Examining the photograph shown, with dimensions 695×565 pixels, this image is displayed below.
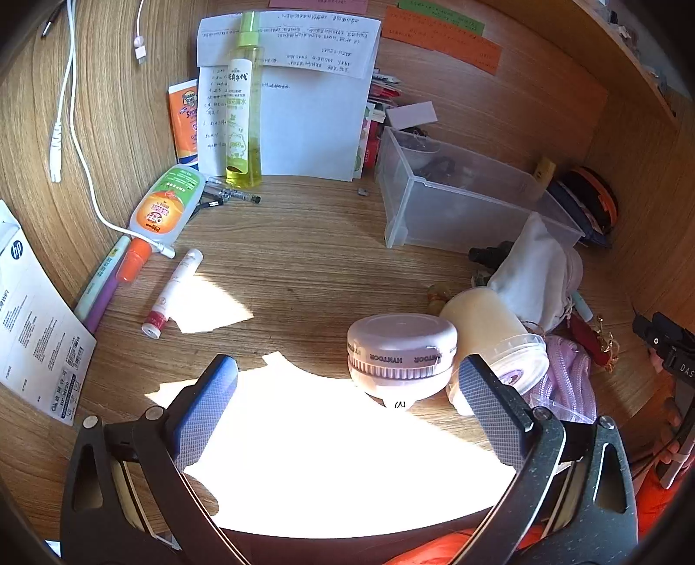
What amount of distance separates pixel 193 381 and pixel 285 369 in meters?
0.06

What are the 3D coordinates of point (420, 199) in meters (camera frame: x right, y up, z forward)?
(0.063, 0.070, 0.217)

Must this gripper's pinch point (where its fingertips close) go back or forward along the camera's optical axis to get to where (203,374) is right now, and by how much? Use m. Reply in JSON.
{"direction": "back", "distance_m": 0.047}

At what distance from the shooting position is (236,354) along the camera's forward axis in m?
0.16

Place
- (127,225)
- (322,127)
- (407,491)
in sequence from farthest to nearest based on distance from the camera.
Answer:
(322,127) → (127,225) → (407,491)

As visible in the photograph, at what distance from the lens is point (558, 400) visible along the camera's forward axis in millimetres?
147

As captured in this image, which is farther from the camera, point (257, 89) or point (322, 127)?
point (322, 127)

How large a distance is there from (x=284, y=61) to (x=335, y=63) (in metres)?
0.06

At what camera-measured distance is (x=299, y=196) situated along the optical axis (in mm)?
298

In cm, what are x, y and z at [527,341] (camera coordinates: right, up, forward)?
(9.4, -3.2, 11.5)

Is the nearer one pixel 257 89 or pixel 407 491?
pixel 407 491

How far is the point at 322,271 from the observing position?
0.22 m

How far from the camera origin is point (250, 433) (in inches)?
5.08

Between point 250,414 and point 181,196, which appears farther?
point 181,196

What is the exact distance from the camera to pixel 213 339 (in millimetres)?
164

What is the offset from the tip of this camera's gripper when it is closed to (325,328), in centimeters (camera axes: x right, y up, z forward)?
(-1.5, 0.1, 5.6)

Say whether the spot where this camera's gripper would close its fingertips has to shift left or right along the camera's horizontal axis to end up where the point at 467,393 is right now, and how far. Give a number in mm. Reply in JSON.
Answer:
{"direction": "right", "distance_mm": 49}

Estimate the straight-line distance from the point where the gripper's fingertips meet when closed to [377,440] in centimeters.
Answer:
6.3

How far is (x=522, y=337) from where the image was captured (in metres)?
0.12

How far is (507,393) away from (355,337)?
0.254ft

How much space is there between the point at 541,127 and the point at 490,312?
500 mm

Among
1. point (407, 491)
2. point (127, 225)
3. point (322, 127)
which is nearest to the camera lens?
point (407, 491)

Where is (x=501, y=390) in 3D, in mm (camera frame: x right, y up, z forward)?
(53, -37, 75)

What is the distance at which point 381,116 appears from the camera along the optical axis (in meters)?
0.29

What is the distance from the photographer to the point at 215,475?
0.11m

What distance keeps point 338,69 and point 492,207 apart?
0.654 feet

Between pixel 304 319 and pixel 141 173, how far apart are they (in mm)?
242
